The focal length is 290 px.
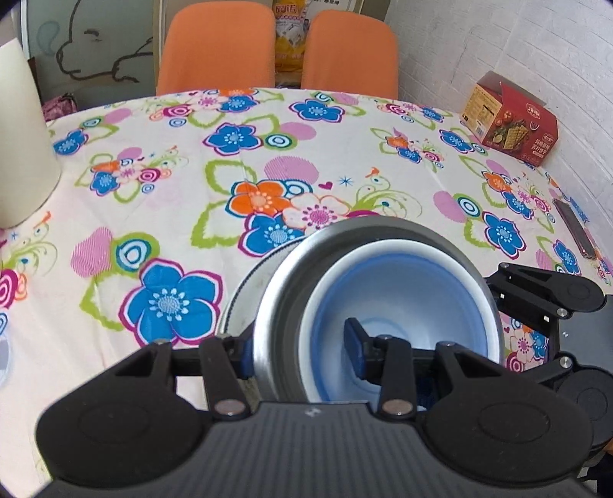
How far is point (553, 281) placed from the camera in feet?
0.453

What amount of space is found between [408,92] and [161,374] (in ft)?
4.286

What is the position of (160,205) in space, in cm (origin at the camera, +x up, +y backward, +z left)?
(5.0, -25.5, 15.8)

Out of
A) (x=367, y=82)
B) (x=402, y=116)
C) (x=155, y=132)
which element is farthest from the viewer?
(x=367, y=82)

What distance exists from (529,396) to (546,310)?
0.104 meters

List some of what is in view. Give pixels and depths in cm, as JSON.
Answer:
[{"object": "flowered bench", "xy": [192, 172], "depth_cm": 29.1}, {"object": "steel bowl", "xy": [282, 307], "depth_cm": 12.2}, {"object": "blue bowl", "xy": [402, 291], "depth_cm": 16.1}, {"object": "nested bowls", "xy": [383, 268], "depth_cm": 15.0}, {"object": "red box", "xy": [510, 123], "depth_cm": 46.9}, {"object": "brick wall", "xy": [517, 50], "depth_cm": 50.9}]

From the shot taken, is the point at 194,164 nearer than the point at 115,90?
Yes

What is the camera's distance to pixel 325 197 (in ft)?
1.002

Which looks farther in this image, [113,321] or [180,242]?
[180,242]

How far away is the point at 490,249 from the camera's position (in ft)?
1.037

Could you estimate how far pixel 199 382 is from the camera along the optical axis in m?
0.171

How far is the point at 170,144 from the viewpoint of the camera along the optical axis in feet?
1.038

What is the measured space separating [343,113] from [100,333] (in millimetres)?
461

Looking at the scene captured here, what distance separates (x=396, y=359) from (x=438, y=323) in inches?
3.42

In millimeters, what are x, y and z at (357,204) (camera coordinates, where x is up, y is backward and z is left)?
(55, -310, -45)

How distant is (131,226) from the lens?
233 mm

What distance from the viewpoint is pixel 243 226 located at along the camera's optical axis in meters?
0.261

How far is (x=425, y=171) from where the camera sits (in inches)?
15.21
